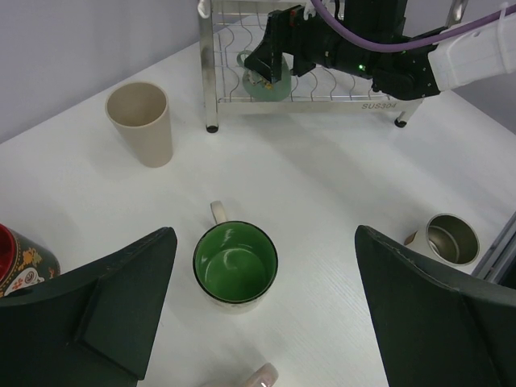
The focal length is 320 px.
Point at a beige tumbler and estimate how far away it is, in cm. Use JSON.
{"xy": [137, 106], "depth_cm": 49.3}
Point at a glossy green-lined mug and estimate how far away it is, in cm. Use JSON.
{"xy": [235, 255], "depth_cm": 47.9}
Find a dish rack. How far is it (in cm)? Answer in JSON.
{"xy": [234, 28], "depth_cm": 72.5}
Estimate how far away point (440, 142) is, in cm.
62.8
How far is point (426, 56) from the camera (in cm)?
35.1
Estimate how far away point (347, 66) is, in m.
0.416
